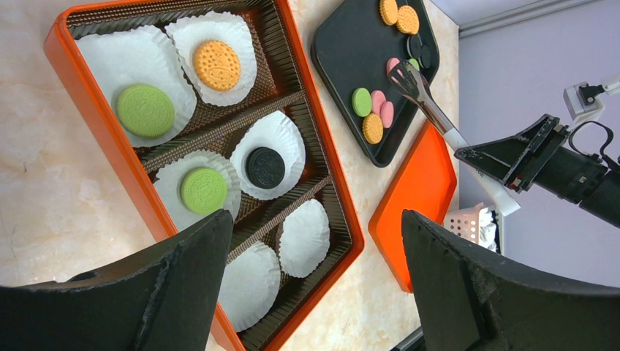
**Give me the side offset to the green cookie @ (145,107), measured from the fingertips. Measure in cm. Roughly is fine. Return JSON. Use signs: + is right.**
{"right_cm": -14}

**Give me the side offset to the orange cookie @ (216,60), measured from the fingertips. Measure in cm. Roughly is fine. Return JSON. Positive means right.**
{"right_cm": -10}

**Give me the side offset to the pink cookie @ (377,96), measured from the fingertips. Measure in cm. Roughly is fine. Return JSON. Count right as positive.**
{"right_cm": 10}

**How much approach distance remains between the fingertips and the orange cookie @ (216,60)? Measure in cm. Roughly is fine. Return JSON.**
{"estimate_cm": 20}

